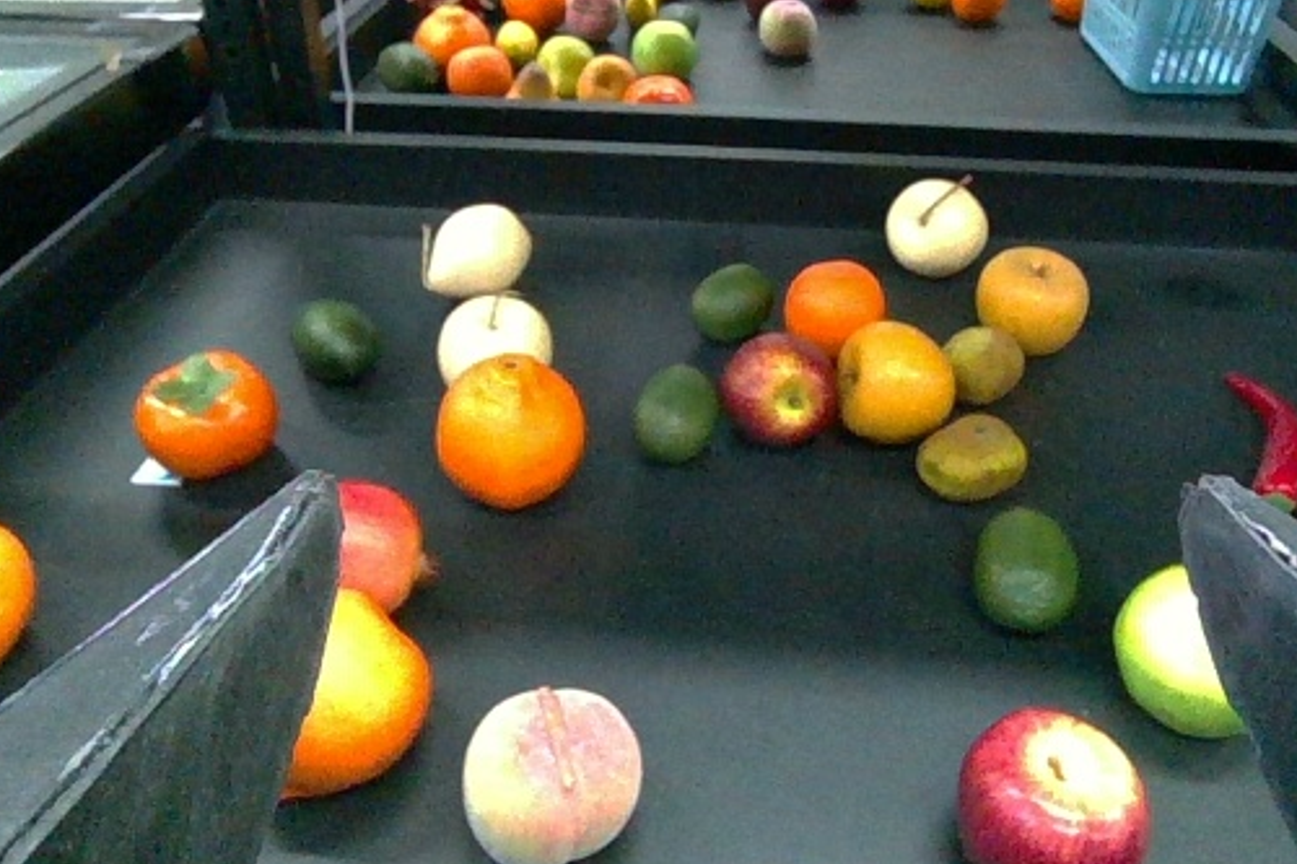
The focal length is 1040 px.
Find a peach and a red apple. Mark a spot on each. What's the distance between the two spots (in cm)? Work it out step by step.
Peach: pixel (551, 769), depth ≈ 48.3 cm
Red apple: pixel (1051, 800), depth ≈ 46.5 cm
Gap across the image ≈ 22.9 cm
Depth gap = 48.3 - 46.5 = 1.8 cm
Total distance = sqrt(gap across the image^2 + depth gap^2) = sqrt(22.9^2 + 1.8^2) = 23.0 cm
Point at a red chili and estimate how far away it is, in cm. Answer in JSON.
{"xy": [1282, 470], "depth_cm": 73.6}
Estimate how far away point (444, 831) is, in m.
0.513
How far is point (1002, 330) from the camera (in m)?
0.852
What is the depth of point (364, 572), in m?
0.586
